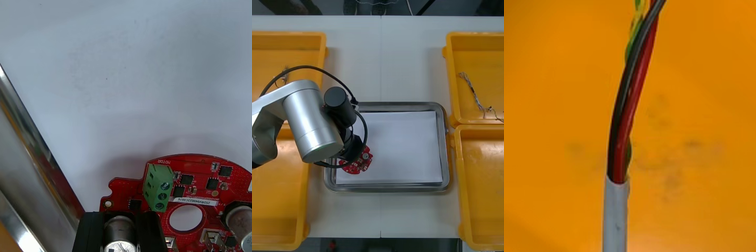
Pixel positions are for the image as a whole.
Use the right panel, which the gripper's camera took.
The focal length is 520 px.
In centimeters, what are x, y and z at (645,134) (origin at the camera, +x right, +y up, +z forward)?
(0.9, -0.5, 32.9)

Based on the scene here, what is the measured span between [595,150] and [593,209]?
4.3 centimetres

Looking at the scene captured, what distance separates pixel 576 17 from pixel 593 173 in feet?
0.336

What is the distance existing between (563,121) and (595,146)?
2.6 centimetres

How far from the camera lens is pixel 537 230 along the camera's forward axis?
35.8cm

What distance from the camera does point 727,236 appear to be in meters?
0.362

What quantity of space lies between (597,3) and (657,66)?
2.04 inches

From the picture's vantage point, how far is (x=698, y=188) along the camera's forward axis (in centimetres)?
34.6

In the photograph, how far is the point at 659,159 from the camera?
1.103 feet

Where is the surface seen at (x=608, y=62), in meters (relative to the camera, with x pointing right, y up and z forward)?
(-0.013, 0.038, 0.308)

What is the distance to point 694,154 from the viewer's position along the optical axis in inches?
13.19

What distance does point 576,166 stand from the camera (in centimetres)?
33.7

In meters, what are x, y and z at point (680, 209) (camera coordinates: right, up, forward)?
(0.033, -0.053, 0.352)

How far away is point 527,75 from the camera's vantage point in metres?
0.311

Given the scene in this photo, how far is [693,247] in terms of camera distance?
36.5 centimetres

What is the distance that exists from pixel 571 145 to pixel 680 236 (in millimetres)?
97

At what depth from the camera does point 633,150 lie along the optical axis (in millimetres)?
333
